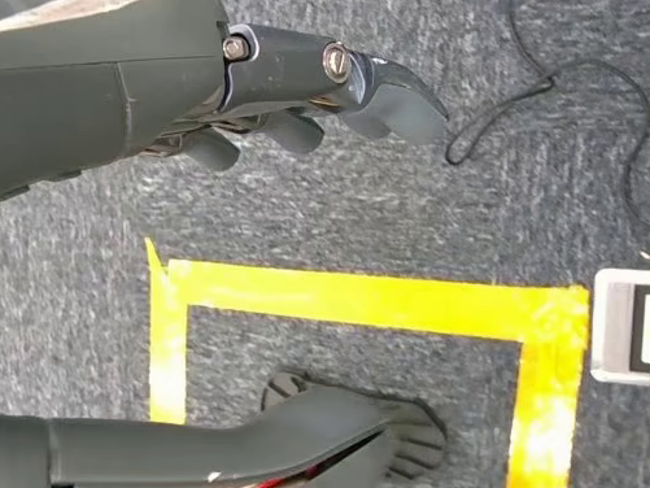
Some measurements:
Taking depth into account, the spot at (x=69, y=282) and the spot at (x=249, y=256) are 30 cm apart.
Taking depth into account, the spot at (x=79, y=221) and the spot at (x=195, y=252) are 20 cm apart.
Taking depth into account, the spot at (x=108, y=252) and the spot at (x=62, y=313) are 13 cm apart.
